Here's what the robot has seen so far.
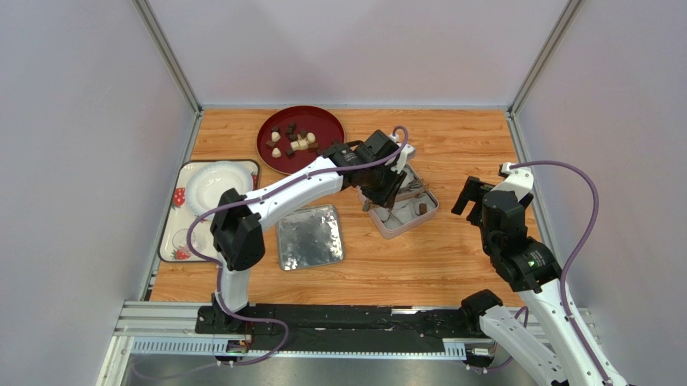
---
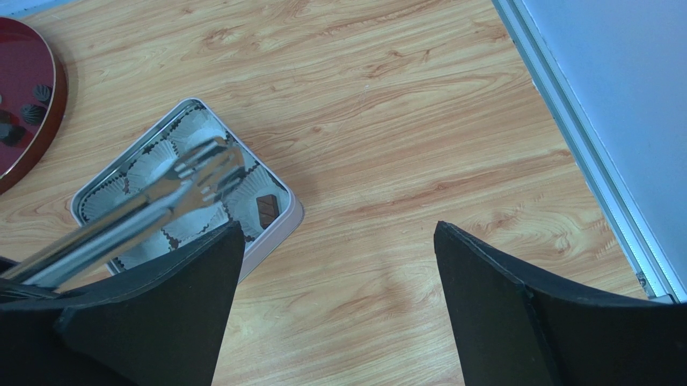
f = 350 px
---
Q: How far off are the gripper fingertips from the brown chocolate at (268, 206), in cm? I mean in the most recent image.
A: 24.3 centimeters
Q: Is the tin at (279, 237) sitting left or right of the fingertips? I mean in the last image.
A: left
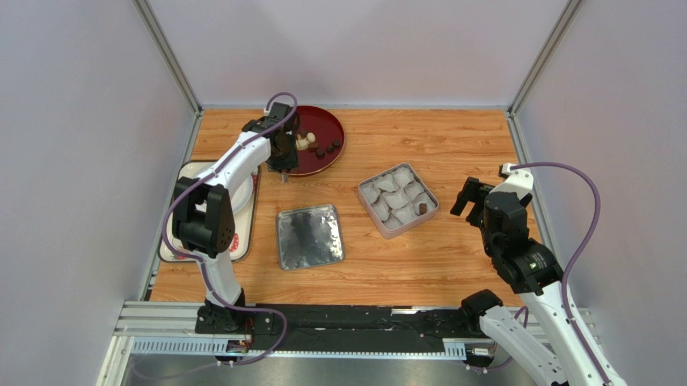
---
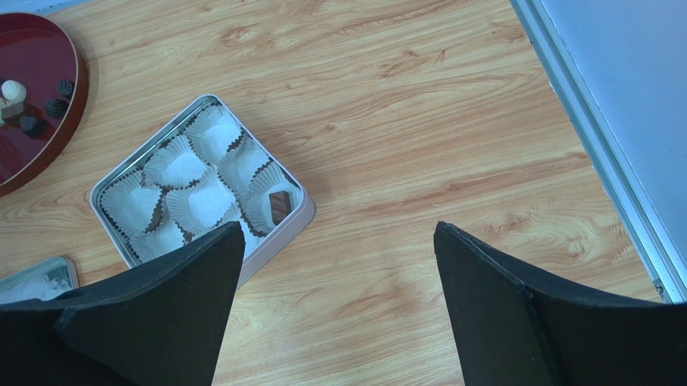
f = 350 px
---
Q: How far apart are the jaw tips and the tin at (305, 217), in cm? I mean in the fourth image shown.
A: 21.8 centimeters
